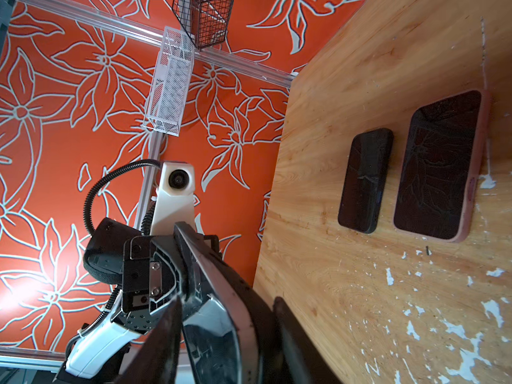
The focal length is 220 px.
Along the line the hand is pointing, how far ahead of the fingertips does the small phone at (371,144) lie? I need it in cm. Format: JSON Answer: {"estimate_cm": 26.4}
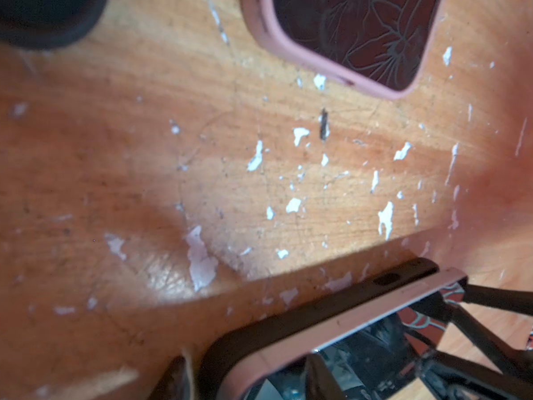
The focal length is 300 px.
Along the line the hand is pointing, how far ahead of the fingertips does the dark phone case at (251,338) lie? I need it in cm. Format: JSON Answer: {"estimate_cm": 0.7}
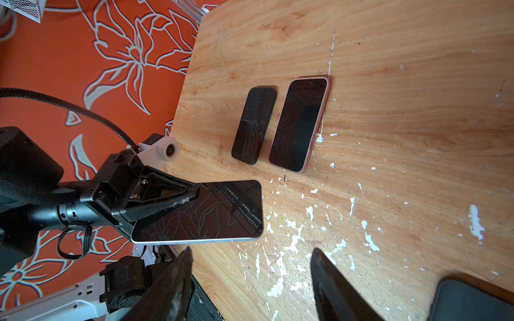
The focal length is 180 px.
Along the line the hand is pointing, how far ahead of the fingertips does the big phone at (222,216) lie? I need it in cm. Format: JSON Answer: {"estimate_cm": 9.0}
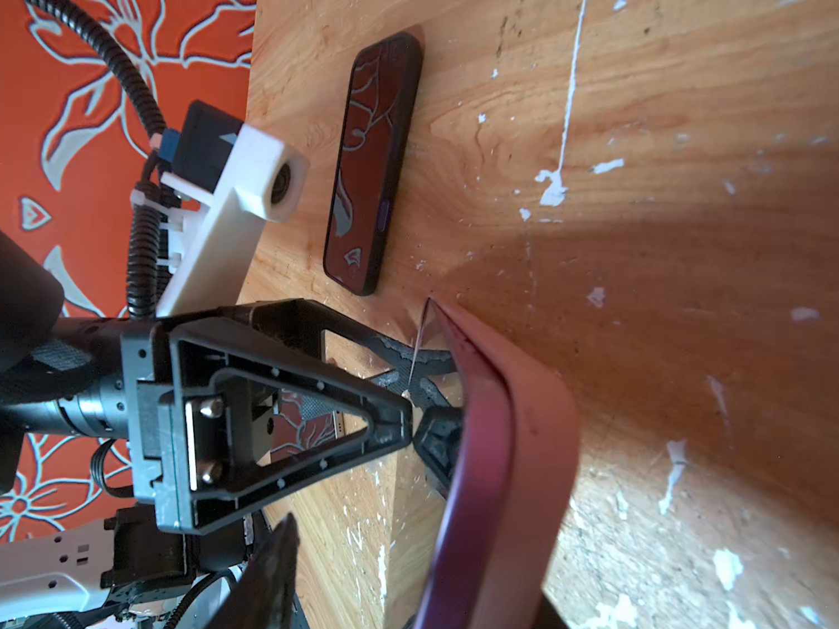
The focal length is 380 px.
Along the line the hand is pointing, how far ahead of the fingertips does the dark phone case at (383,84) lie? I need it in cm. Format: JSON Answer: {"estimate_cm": 21.1}
